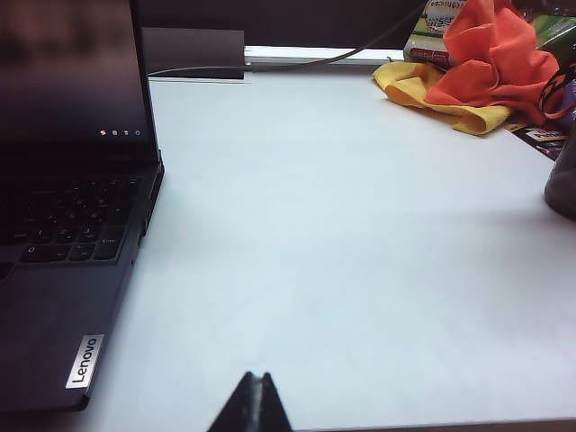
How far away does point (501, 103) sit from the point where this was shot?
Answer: 53.1 cm.
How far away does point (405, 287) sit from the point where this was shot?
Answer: 28.9 cm.
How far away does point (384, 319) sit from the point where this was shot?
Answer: 26.5 cm.
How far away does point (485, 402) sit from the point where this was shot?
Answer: 22.0 cm.
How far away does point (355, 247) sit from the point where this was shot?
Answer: 32.3 cm.
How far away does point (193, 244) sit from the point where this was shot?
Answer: 32.1 cm.
